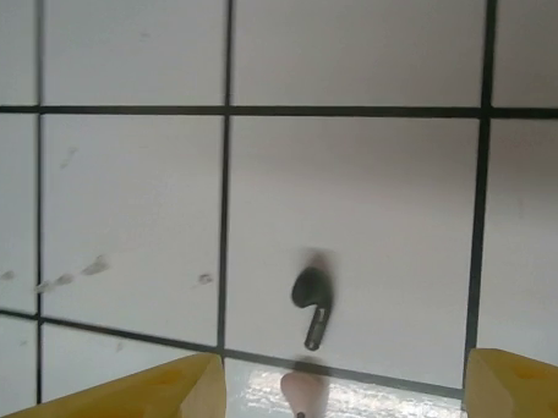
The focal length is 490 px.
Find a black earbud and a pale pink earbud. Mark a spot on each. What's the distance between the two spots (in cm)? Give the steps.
Black earbud: at (315, 300), depth: about 18.0 cm
Pale pink earbud: at (300, 401), depth: about 18.2 cm
Difference in the image plane: about 3.9 cm
Depth difference = 18.2 - 18.0 = 0.2 cm
Total distance = sqrt(difference in the image plane^2 + depth difference^2) = sqrt(3.9^2 + 0.2^2) = 3.9 cm
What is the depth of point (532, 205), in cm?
16.2
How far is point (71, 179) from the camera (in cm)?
22.1
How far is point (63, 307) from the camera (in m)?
0.227
